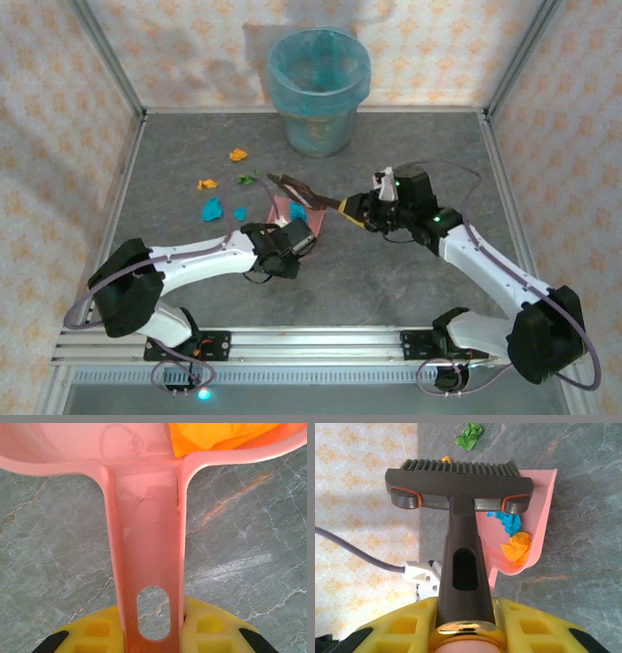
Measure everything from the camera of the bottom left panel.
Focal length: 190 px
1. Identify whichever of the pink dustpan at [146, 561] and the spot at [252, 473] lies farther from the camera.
The spot at [252, 473].
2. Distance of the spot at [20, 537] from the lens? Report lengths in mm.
131 mm.
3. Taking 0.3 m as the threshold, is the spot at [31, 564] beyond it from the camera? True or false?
False.
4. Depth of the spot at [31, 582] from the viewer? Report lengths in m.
0.136 m.
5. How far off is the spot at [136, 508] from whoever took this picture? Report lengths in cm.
6.8 cm.
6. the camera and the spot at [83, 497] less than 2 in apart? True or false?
False.
